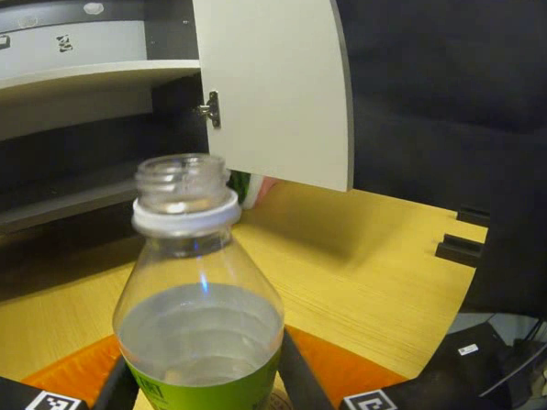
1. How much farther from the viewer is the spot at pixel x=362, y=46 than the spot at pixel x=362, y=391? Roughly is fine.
Roughly 30 inches farther from the camera.
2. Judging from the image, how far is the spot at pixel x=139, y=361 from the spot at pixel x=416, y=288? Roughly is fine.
Around 13 inches.
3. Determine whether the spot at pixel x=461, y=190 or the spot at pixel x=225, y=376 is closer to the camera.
The spot at pixel x=225, y=376, it seems.
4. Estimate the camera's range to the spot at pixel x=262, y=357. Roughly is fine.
4 inches or so.
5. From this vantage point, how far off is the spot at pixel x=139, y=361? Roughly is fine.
Its depth is about 3 inches.
